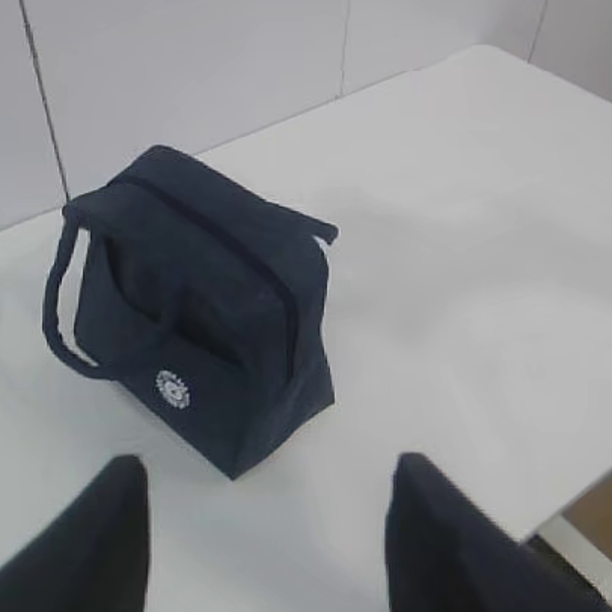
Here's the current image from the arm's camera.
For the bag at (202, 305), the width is 248 millimetres.
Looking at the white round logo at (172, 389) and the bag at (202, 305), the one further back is the white round logo.
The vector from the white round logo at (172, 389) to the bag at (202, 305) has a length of 105 millimetres.
